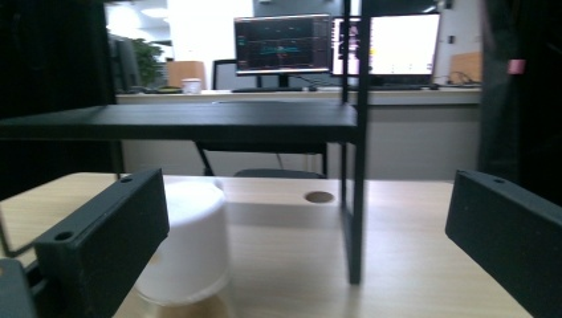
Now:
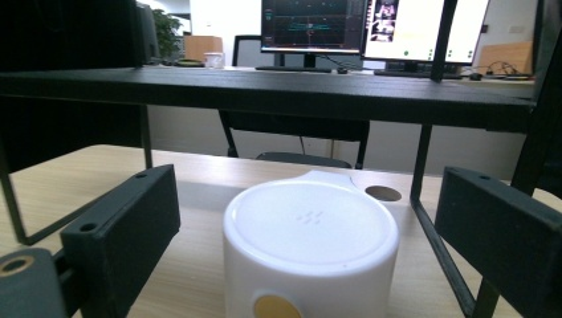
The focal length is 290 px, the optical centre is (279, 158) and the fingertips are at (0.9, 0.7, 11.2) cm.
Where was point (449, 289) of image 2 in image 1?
[343, 264]
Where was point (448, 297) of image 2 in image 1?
[340, 269]
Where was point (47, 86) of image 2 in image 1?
[28, 128]
